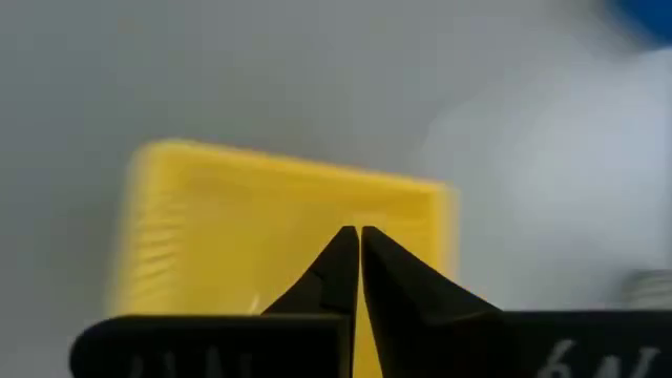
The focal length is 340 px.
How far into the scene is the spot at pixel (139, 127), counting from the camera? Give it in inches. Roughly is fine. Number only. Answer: 8
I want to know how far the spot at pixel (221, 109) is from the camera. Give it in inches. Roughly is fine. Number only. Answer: 8
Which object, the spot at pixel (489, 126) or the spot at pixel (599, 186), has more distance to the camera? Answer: spot at pixel (599, 186)
